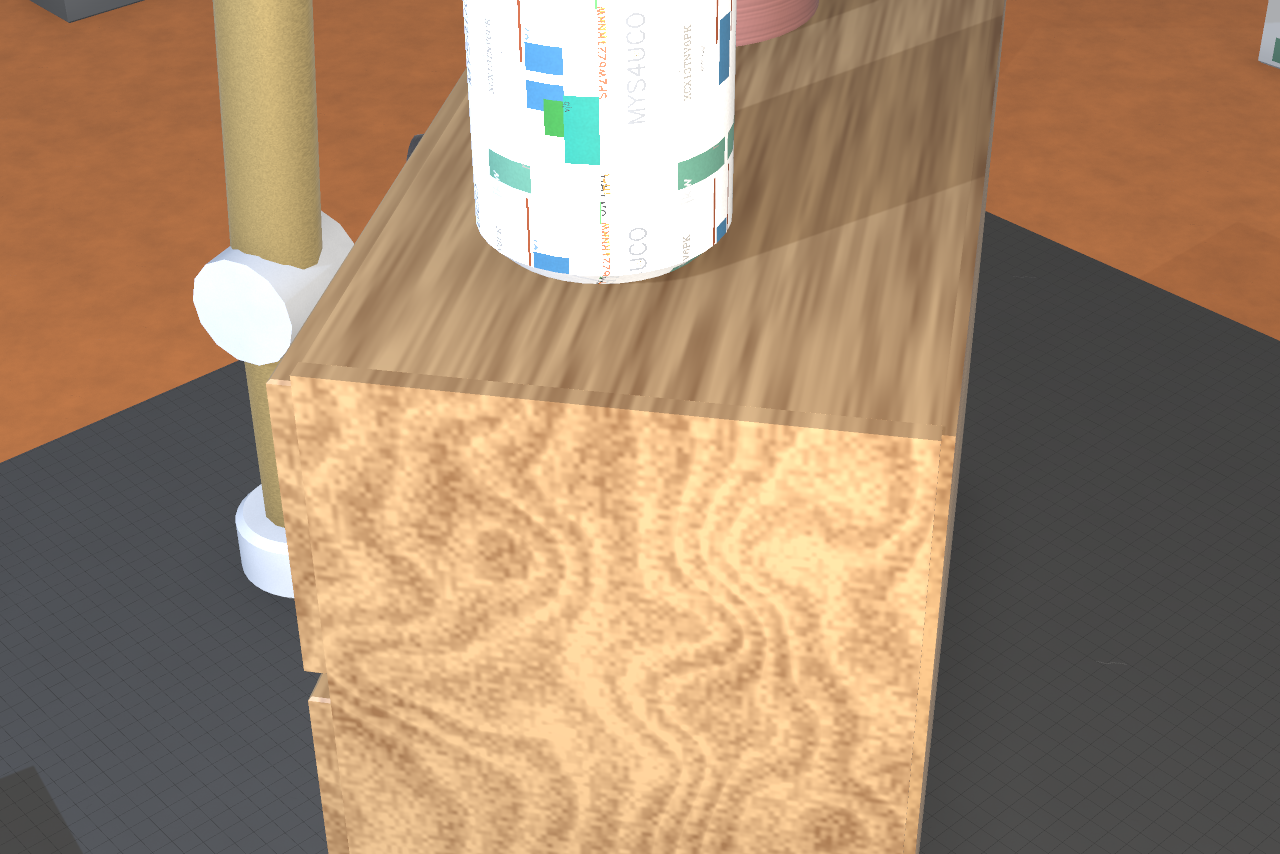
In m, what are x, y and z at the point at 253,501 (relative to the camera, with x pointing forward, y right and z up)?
(1.015, -0.195, -0.038)

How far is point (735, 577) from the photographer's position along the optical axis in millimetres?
538

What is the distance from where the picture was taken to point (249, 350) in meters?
0.93

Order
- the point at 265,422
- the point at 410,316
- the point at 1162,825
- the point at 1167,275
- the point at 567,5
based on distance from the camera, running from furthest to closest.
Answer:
1. the point at 1167,275
2. the point at 265,422
3. the point at 1162,825
4. the point at 410,316
5. the point at 567,5

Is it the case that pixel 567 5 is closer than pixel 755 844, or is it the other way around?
pixel 567 5

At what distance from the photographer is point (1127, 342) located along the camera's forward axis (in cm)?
120.0

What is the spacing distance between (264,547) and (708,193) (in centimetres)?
48.9

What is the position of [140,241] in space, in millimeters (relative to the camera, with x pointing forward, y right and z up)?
(2647, -656, 244)

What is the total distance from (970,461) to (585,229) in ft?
1.92

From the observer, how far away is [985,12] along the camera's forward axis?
72.7cm

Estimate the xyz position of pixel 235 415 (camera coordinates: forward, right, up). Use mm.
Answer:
(1143, -229, 7)

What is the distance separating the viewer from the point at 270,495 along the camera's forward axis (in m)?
0.99

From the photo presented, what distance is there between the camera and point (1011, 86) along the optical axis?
3024mm

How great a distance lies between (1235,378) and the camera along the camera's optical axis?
3.826ft

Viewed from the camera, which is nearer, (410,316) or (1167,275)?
(410,316)

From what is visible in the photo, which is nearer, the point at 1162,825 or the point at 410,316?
the point at 410,316

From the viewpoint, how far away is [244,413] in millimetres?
1144

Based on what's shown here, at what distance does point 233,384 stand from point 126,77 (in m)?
2.05

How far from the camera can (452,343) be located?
54.2cm

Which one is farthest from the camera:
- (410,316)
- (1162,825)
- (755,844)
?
(1162,825)

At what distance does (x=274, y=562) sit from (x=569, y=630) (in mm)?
459

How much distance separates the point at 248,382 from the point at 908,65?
1.313 ft

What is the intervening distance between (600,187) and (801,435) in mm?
91
